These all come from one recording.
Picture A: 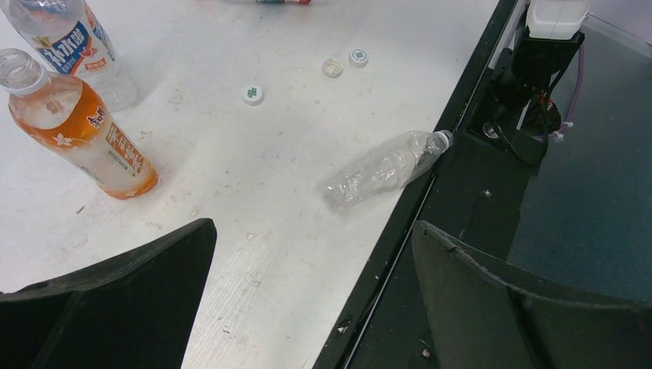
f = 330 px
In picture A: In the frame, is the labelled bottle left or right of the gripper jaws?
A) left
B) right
A)
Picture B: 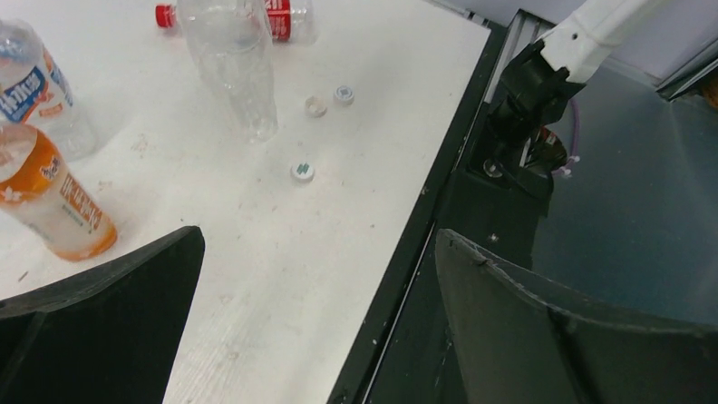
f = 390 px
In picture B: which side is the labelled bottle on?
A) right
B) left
B)
